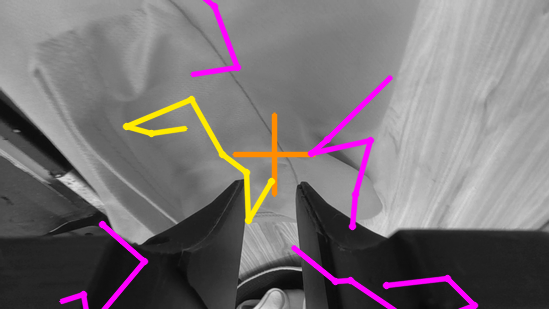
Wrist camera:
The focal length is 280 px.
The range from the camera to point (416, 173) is 24 centimeters.
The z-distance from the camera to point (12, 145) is 16 centimeters.
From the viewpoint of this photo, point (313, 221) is 9 centimeters away.
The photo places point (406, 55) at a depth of 16 centimeters.
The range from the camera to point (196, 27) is 13 centimeters.
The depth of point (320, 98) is 17 centimeters.
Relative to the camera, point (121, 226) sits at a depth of 22 centimeters.
